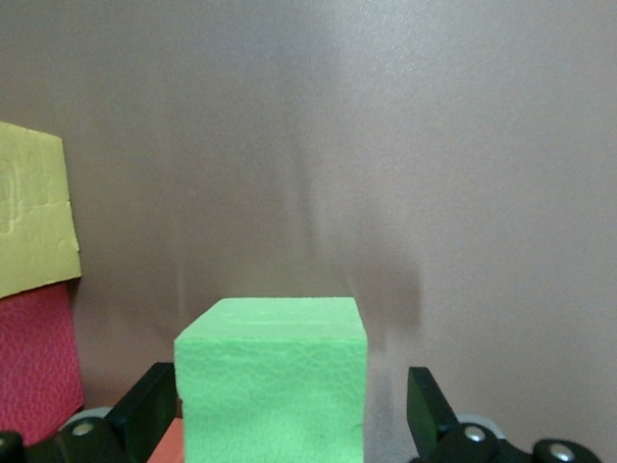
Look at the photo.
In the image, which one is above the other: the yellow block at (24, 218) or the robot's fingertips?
The yellow block at (24, 218).
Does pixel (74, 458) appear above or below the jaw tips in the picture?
Below.
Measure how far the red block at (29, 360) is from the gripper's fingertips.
Approx. 4.1 inches.
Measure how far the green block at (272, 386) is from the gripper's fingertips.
Approx. 2.1 inches.
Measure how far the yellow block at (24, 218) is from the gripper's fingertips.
Approx. 4.8 inches.
